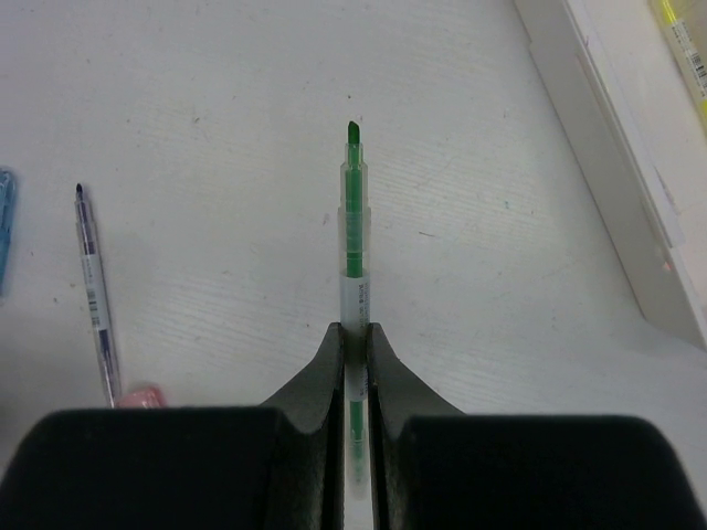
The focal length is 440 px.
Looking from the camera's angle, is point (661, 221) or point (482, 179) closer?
point (661, 221)

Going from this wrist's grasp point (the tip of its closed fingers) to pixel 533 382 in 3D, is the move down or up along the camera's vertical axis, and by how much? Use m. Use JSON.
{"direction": "down", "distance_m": 0.053}

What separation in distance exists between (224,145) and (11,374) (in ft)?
0.68

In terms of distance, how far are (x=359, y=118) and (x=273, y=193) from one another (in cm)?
7.0

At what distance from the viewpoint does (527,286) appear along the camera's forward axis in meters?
0.27

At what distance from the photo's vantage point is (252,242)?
0.27 meters

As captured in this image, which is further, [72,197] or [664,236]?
[72,197]

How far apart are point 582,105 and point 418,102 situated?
0.09 metres

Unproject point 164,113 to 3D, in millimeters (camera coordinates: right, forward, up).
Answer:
(-123, 267, 99)

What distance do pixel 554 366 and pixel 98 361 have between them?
0.29 m

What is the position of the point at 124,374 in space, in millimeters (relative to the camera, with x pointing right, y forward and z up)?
(-155, 281, -67)

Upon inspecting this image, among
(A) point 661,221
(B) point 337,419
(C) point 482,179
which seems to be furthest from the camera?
(C) point 482,179

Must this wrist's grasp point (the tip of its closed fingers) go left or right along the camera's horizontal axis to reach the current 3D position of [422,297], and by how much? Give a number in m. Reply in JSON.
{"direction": "right", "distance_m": 0.039}

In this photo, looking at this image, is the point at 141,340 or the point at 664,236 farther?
the point at 141,340

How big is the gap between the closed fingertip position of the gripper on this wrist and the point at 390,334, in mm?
128

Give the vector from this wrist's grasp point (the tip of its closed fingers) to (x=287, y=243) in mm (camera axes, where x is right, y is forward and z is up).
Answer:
(-45, 123, 36)

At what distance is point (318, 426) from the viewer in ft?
0.22

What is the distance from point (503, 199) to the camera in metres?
0.27

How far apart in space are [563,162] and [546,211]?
3.1 centimetres

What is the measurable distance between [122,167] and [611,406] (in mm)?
346

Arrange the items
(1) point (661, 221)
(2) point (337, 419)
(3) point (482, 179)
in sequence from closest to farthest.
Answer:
(2) point (337, 419) < (1) point (661, 221) < (3) point (482, 179)

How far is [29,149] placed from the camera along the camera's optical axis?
271mm

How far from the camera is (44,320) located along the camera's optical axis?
0.28 meters

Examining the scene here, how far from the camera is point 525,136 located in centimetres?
26.3

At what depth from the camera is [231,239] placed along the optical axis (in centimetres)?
27.3

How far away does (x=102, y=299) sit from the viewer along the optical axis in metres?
0.27

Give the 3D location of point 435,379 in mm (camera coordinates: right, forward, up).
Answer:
(47, 276, -68)
